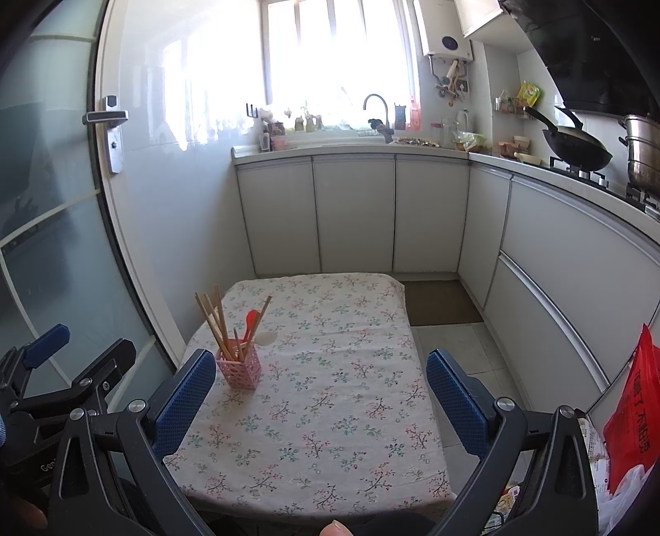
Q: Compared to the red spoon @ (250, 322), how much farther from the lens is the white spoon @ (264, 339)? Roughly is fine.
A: 151 mm.
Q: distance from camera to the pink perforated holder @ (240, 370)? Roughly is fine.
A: It's roughly 499 mm from the lens.
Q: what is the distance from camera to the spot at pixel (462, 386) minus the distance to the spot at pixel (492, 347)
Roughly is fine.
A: My estimate is -858 mm.
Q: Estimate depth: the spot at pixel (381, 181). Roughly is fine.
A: Looks like 1157 mm.
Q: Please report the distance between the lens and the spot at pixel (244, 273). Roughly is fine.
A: Estimated at 1353 mm.
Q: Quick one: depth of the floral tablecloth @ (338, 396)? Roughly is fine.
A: Approximately 511 mm.
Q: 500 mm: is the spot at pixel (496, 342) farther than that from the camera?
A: Yes
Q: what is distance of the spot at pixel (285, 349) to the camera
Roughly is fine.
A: Roughly 649 mm from the viewpoint.
